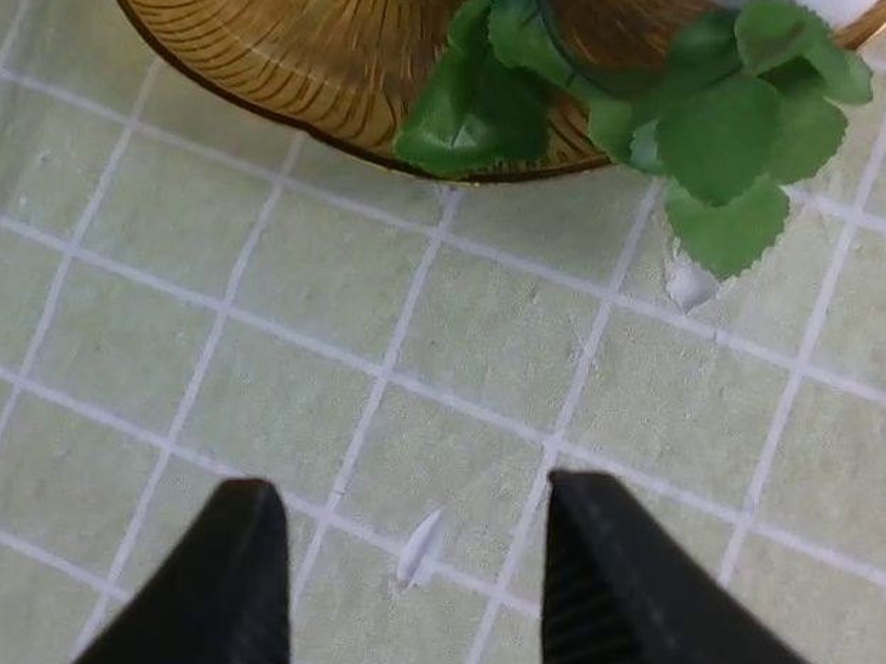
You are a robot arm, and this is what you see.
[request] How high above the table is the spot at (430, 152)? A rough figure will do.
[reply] Approximately 4 centimeters
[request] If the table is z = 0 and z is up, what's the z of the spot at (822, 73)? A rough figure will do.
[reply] Approximately 5 centimeters
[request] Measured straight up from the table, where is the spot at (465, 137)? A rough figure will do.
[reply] Approximately 3 centimeters
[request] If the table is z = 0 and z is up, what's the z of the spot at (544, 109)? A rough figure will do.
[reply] Approximately 3 centimeters
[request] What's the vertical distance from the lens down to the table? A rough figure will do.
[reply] Approximately 33 centimeters
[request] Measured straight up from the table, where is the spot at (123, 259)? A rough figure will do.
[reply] Approximately 0 centimeters
